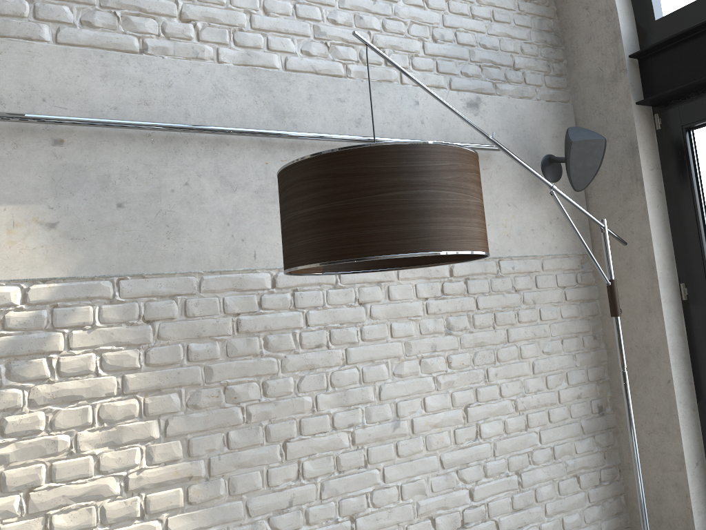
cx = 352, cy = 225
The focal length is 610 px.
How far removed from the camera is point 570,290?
297 centimetres

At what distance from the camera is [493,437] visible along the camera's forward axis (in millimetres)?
2633

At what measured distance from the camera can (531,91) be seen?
121 inches

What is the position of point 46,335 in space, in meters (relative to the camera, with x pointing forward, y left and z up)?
(1.89, 0.95, -0.34)

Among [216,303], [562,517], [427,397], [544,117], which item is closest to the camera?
[216,303]

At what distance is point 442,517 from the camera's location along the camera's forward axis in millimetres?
2450

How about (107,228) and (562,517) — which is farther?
(562,517)

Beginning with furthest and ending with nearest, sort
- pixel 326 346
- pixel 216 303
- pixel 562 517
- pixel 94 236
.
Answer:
1. pixel 562 517
2. pixel 326 346
3. pixel 216 303
4. pixel 94 236

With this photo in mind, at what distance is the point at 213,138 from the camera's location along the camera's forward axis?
88.3 inches

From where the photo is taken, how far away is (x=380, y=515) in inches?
91.5

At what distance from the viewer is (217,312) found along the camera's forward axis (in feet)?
7.05

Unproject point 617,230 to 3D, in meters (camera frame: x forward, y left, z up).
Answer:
(2.96, -1.28, -0.03)

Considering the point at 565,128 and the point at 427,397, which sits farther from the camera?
the point at 565,128

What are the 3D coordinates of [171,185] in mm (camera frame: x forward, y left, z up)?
(2143, 638, 138)

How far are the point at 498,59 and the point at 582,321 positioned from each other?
1.35 m

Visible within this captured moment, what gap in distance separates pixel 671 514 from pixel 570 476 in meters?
0.45

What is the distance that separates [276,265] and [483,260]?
1000mm

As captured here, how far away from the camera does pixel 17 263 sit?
6.18 feet

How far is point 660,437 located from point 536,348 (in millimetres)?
682

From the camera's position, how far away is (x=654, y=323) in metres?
2.79

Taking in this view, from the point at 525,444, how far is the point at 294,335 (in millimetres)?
1204

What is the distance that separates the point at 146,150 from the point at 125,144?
0.07m

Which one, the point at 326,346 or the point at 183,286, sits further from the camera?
the point at 326,346
